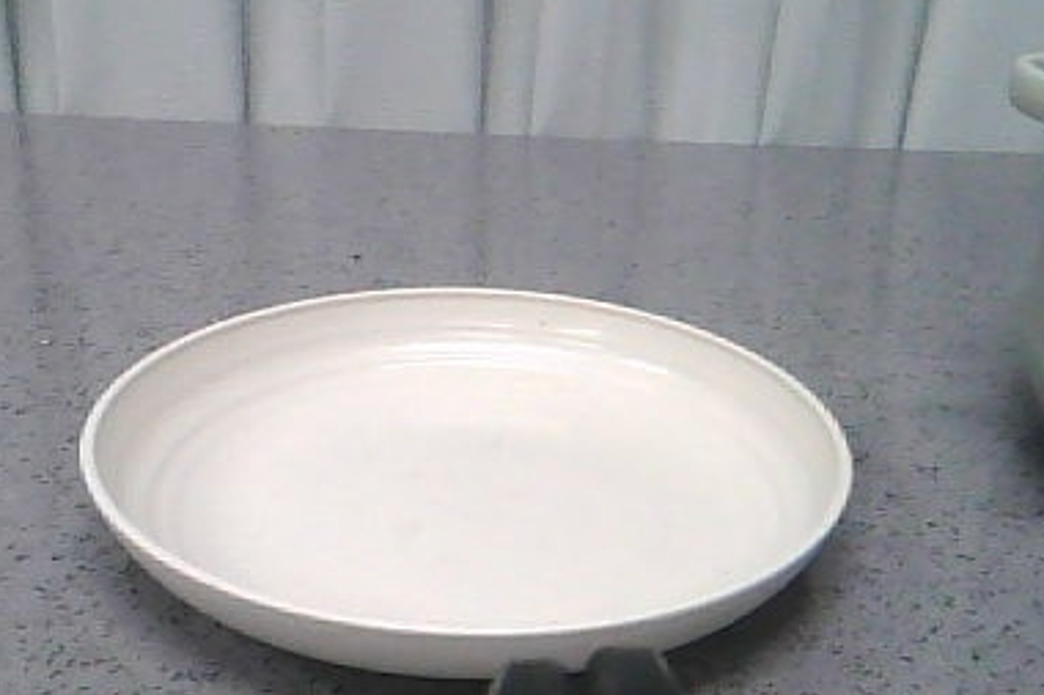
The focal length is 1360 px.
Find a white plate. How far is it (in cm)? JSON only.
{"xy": [468, 465], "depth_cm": 38.2}
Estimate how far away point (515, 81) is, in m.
0.76
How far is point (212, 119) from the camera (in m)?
0.75
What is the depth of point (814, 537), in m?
0.31
